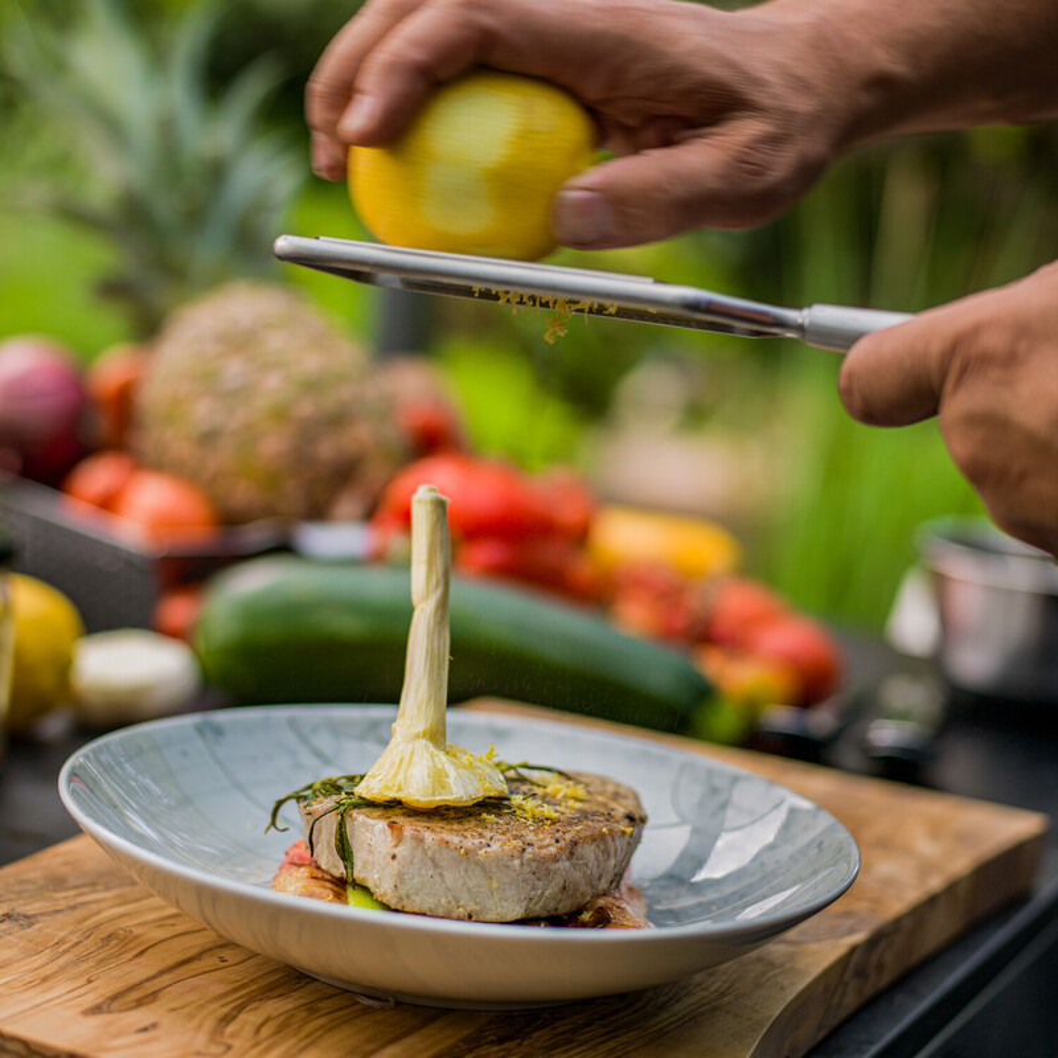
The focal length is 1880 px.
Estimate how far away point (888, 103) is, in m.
0.65
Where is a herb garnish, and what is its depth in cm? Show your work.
Location: (352, 800)
Edges: (265, 829), (569, 774)
Span in pixels = sqrt((569 - 265)**2 + (829 - 774)**2) = 309 px
Physical span ~ 9.0 cm
Distance from the camera = focal length * physical span / span in pixels = 1880 * 9.0 / 309 = 54.8 cm
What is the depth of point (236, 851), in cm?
57.0
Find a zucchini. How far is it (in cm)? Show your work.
Location: (370, 643)
Edges: (200, 619), (708, 683)
Span in pixels = sqrt((708 - 200)**2 + (683 - 619)**2) = 512 px
Physical span ~ 24.7 cm
Distance from the camera = focal length * physical span / span in pixels = 1880 * 24.7 / 512 = 90.7 cm
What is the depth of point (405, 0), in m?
0.55
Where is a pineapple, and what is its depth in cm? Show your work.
Location: (269, 407)
Edges: (155, 344), (388, 476)
Span in pixels = sqrt((388 - 155)**2 + (476 - 344)**2) = 268 px
Physical span ~ 14.9 cm
Distance from the camera = focal length * physical span / span in pixels = 1880 * 14.9 / 268 = 104.5 cm
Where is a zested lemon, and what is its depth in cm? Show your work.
Location: (474, 168)
Edges: (360, 216), (590, 121)
Span in pixels = sqrt((590 - 360)**2 + (216 - 121)**2) = 249 px
Physical span ~ 7.3 cm
Distance from the camera = focal length * physical span / span in pixels = 1880 * 7.3 / 249 = 55.1 cm
